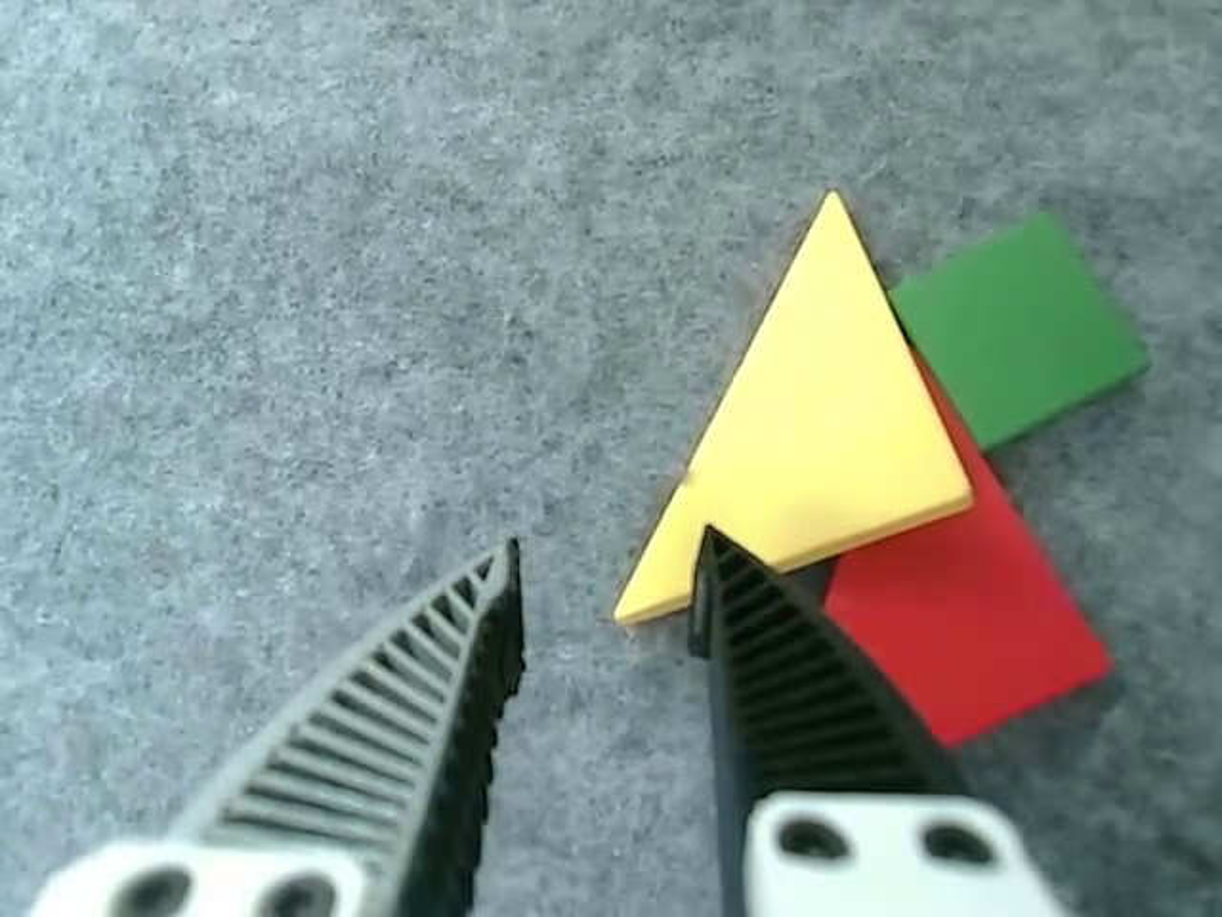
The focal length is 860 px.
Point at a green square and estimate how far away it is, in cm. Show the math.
Pixel: (1022, 325)
Edge pixels: (974, 244), (1065, 410)
Size in pixels = sqrt((1065 - 974)^2 + (410 - 244)^2) = 189 px
Actual size: about 3.6 cm
Distance from the camera = focal length * actual size / size in pixels = 860 * 3.6 / 189 = 16.4 cm
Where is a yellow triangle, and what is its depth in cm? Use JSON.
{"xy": [821, 430], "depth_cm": 15.8}
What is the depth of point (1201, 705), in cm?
15.3
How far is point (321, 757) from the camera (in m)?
0.09
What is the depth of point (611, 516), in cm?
17.6
